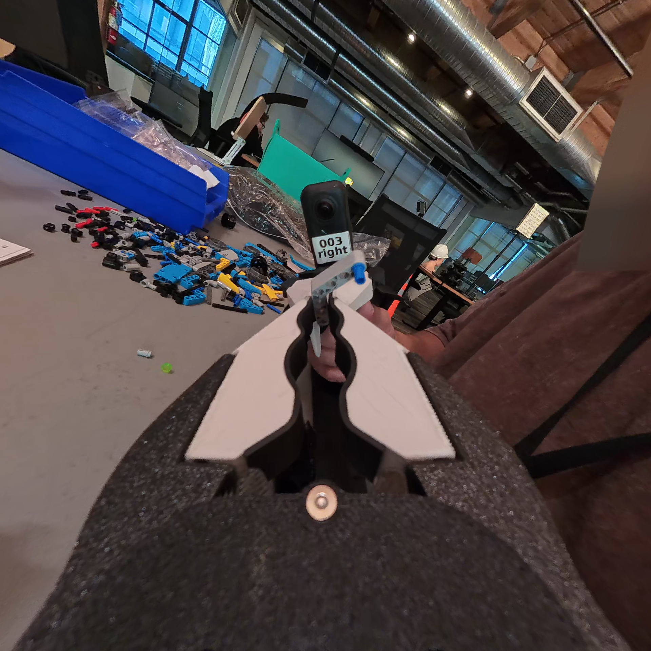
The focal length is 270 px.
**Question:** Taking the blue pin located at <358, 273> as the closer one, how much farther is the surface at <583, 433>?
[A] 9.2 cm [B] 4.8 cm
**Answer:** [A]

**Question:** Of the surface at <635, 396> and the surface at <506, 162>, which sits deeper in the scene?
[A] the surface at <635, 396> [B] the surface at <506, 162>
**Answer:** [B]

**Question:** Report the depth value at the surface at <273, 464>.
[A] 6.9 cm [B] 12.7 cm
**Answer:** [A]

